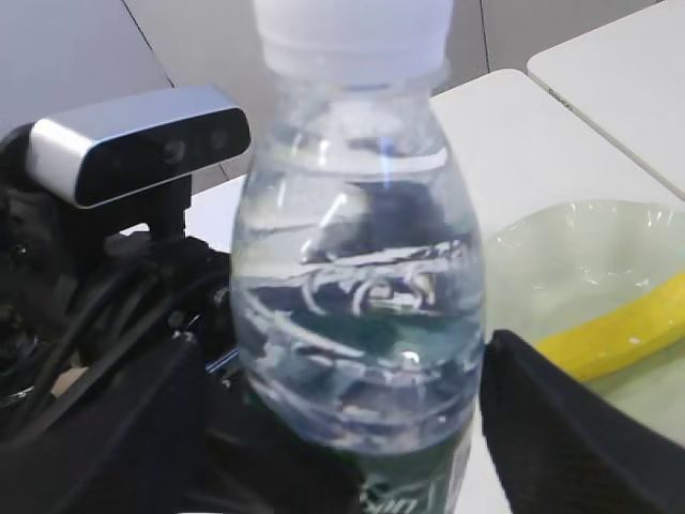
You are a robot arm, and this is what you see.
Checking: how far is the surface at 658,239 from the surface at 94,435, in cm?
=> 47.0
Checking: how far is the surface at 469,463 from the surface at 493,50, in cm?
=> 123.7
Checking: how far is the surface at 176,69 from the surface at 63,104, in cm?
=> 26.7
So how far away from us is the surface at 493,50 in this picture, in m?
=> 1.398
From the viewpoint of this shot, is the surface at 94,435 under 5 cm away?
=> No
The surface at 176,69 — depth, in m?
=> 1.128
